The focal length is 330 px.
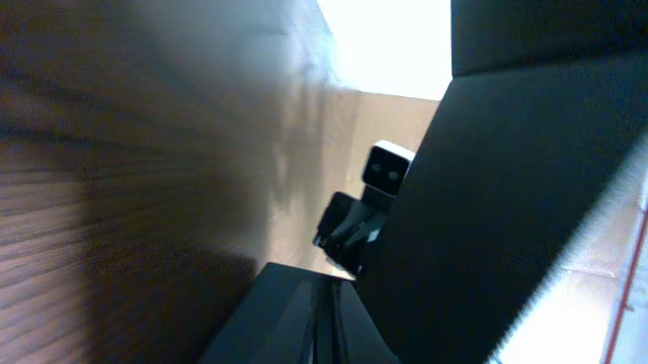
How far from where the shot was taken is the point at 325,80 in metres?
0.463

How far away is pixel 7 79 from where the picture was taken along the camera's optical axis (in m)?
0.079

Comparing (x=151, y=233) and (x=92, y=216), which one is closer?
(x=92, y=216)

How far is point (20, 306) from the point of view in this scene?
0.092 m

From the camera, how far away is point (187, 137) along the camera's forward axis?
15.8 cm

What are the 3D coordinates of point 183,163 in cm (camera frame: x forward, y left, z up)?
(15.8, 6.9, 0.9)

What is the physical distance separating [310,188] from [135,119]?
367 millimetres

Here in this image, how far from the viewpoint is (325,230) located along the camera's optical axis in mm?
336

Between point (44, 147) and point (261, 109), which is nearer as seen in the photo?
point (44, 147)

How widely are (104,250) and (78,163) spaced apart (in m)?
0.035

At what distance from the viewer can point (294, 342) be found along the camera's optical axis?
0.061m

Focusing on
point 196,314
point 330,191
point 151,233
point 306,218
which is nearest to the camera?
point 151,233

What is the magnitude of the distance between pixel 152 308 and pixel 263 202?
143mm

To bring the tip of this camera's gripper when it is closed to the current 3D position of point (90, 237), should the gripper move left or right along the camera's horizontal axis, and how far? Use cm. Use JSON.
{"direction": "left", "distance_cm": 7.9}

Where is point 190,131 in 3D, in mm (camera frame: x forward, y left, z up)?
(160, 66, 25)

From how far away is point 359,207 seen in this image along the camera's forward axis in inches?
12.16

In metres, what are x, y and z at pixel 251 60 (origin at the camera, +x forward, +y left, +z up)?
(0.214, 0.049, 0.080)

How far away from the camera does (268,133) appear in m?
0.268

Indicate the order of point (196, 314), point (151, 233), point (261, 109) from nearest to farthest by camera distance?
1. point (151, 233)
2. point (196, 314)
3. point (261, 109)

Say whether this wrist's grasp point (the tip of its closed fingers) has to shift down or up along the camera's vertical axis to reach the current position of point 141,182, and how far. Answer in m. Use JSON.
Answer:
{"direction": "up", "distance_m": 0.034}

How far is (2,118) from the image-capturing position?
0.080 meters

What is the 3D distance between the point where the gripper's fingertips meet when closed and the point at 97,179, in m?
0.085

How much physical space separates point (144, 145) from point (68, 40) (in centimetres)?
4.5

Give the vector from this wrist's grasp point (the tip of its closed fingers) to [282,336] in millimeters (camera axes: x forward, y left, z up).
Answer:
(-33, 7, 4)

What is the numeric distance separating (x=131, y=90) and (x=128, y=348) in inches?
4.25

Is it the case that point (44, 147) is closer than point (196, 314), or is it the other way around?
point (44, 147)
